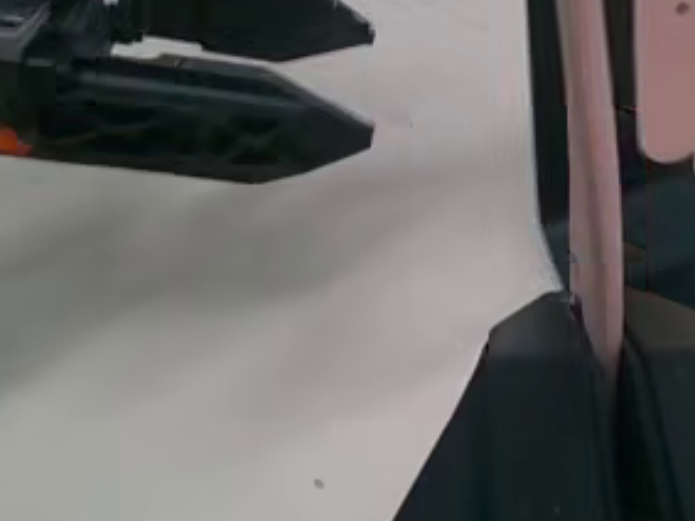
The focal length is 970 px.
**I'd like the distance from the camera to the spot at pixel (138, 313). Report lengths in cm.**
Approx. 31.0 cm

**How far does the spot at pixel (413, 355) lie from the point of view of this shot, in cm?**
Approx. 27.5 cm

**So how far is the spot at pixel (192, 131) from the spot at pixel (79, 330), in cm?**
Approx. 9.3 cm

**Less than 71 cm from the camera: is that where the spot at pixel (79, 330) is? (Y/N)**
Y

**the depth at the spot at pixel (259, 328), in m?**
Approx. 0.294 m

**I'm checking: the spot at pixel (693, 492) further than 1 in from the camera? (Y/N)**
Y

